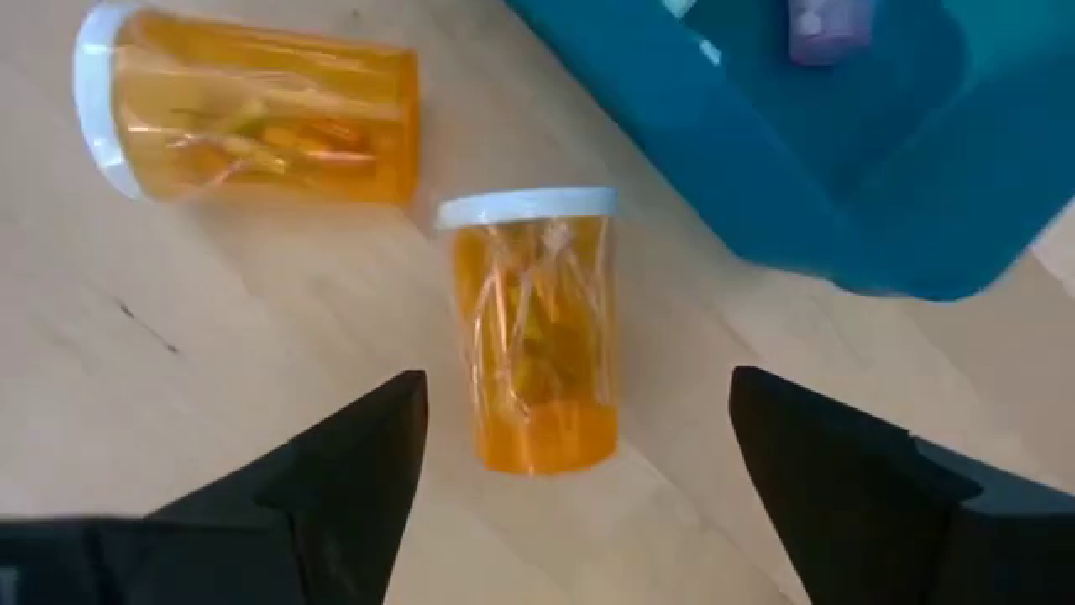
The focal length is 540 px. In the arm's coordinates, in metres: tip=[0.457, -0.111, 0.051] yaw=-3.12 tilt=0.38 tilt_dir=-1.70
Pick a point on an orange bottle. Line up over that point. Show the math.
Orange bottle: at (536, 328)
Where the gripper would land: (581, 380)
Error right in the picture ~ -0.010 m
Error up in the picture ~ 0.012 m
Picture right, in the arm's axes = (cos(yaw), sin(yaw)) = (cos(-3.12), sin(-3.12)) = (-1.000, -0.022)
Picture up, in the arm's axes = (-sin(yaw), cos(yaw)) = (0.022, -1.000)
Move = error right * picture right + error up * picture up = -0.010 * (-1.000, -0.022) + 0.012 * (0.022, -1.000) = (0.010, -0.012) m
Goal = tip + move = (0.457, -0.111) + (0.010, -0.012) = (0.467, -0.123) m
Length of the move = sqrt(0.010**2 + (-0.012)**2) = 0.016 m
Already lined up (within 0.02 m)? 0.016 < 0.02, so yes
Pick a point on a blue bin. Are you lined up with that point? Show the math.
Blue bin: at (874, 152)
Where the gripper would land: (581, 380)
Error right in the picture ~ 0.100 m
Error up in the picture ~ 0.067 m
Picture right, in the arm's axes = (cos(yaw), sin(yaw)) = (cos(-3.12), sin(-3.12)) = (-1.000, -0.022)
Picture up, in the arm's axes = (-sin(yaw), cos(yaw)) = (0.022, -1.000)
Move = error right * picture right + error up * picture up = 0.100 * (-1.000, -0.022) + 0.067 * (0.022, -1.000) = (-0.099, -0.069) m
Goal = tip + move = (0.457, -0.111) + (-0.099, -0.069) = (0.358, -0.180) m
Length of the move = sqrt((-0.099)**2 + (-0.069)**2) = 0.121 m
Lined up (within 0.02 m)? 0.121 >= 0.02, so no
